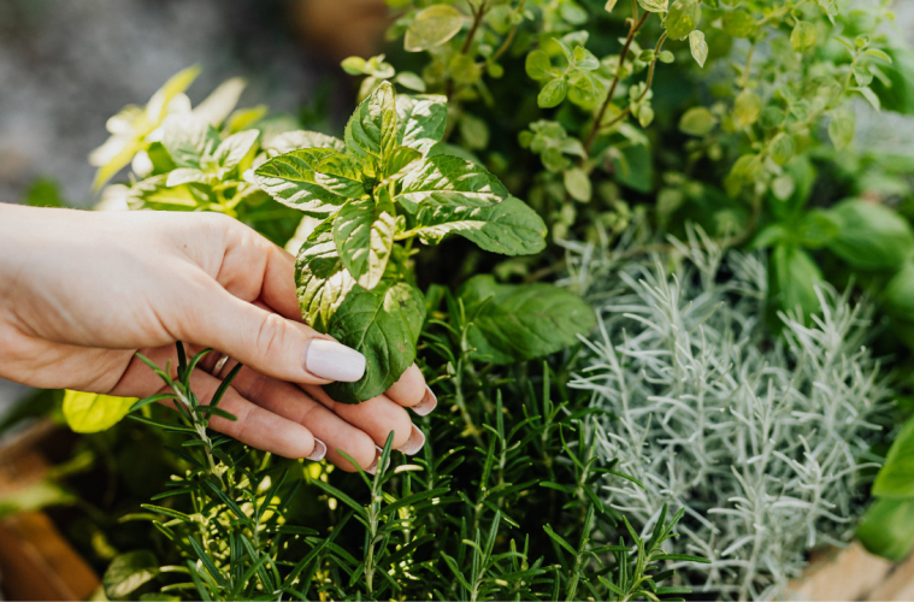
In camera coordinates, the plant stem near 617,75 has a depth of 29 centimetres.
